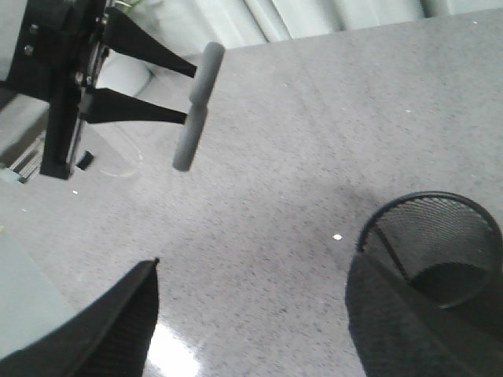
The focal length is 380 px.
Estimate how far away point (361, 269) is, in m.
0.100
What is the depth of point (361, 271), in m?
0.100
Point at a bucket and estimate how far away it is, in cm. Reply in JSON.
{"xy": [440, 243], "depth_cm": 30.6}
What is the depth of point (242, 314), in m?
0.404
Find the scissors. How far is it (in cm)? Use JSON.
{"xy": [197, 78], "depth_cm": 23.4}
